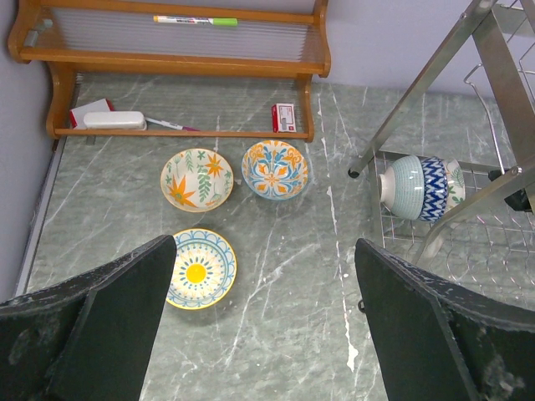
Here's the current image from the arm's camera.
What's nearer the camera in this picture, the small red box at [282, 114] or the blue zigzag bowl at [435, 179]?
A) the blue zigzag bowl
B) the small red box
A
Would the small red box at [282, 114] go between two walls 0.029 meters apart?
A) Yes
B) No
B
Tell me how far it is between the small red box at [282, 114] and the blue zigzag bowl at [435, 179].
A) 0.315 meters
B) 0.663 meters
A
